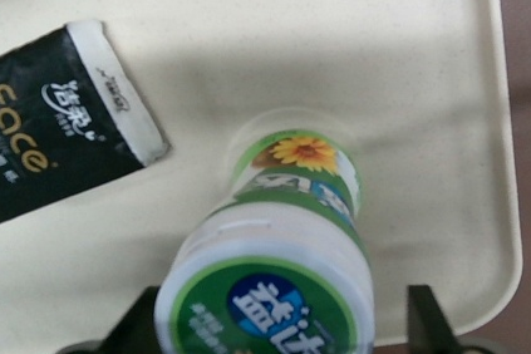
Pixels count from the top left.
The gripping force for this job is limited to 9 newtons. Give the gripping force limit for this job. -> 9 newtons
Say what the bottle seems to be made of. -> It seems to be made of plastic.
vertical offset, wrist-cam image, gripper line to the green gum at (290, 197) -> 3.9 centimeters up.
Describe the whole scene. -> A white and green bottle with a yellow flower on its label stands on a pale cream tray, seen from above. To its left lies a black packet with a white end and Chinese lettering. Dark gripper parts show along the bottom edge.
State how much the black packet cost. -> Can't tell from the photo.
